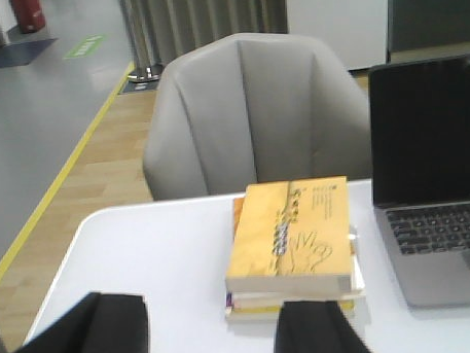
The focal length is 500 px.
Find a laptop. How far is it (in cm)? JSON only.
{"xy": [459, 122], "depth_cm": 69.4}
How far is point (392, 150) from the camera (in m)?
0.72
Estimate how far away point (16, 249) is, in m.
2.24
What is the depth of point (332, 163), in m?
1.05
